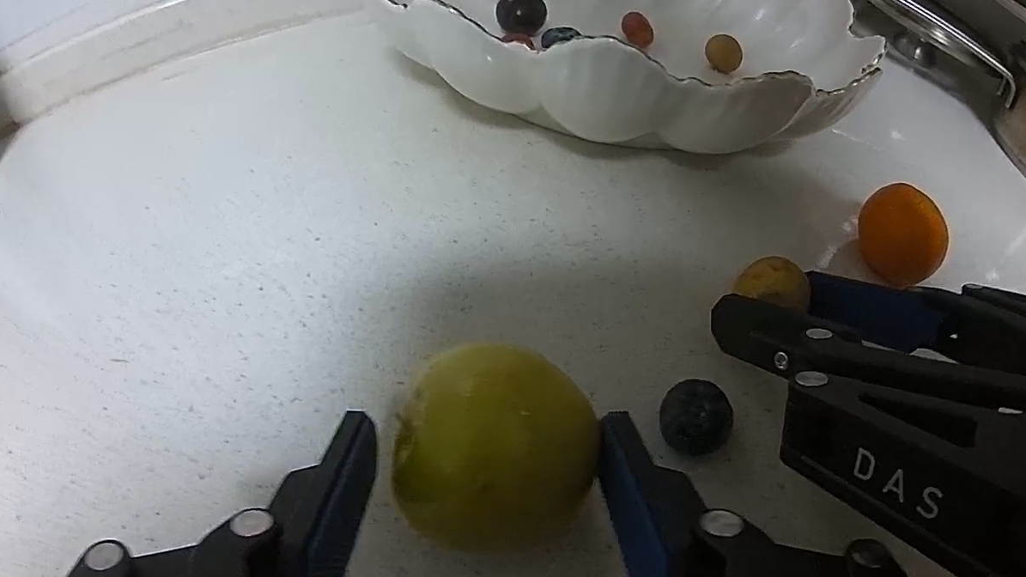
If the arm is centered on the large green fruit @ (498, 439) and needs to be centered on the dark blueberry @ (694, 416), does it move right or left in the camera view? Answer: right
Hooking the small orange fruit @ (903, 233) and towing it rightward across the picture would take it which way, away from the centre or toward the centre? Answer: away from the centre
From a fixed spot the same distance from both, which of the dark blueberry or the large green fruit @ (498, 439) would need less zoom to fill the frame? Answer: the large green fruit
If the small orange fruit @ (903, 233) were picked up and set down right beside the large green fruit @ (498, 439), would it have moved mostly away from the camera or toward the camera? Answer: toward the camera
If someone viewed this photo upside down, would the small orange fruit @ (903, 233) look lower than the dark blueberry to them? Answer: yes
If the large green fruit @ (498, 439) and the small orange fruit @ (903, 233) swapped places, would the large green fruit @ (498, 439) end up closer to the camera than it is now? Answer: no
